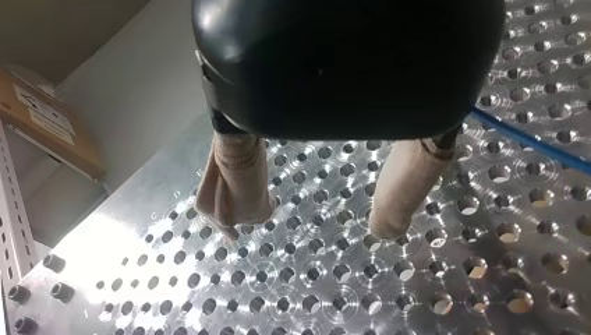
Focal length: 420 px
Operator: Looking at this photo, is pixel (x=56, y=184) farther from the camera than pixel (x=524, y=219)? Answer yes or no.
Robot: Yes
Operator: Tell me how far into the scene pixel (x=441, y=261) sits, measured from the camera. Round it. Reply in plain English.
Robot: It's roughly 18 centimeters from the lens.
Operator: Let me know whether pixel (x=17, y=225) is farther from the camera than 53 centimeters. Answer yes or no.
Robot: Yes
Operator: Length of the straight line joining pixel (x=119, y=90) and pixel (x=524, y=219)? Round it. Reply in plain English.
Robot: Roughly 189 centimeters.
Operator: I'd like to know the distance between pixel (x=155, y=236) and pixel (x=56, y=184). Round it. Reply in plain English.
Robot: Around 129 centimeters, point to point.
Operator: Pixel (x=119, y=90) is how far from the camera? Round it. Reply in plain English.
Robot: Roughly 181 centimeters from the viewpoint.
